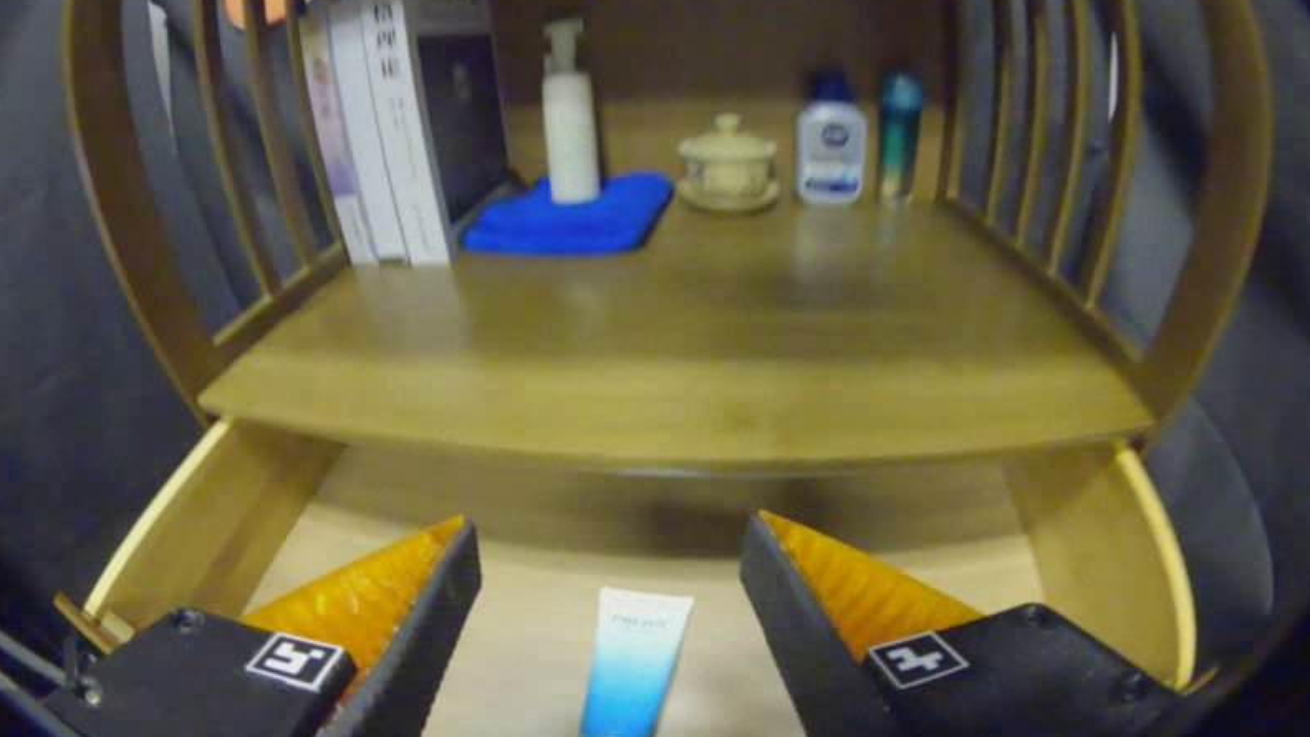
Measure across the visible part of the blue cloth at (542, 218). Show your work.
Actual size ≈ 14.5 cm
Endpoints: (474, 224), (661, 209)
Size in pixels = √((661 - 474)² + (224 - 209)²) = 188 px
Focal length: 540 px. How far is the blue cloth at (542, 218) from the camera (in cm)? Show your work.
Depth = focal length · actual size / size in pixels = 540 · 14.5 / 188 = 41.6 cm
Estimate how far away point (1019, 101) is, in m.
0.266
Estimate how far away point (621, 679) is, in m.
0.205
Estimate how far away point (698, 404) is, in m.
0.217
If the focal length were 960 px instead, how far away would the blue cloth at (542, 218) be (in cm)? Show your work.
Depth = focal length · actual size / size in pixels = 960 · 14.5 / 188 = 74.0 cm
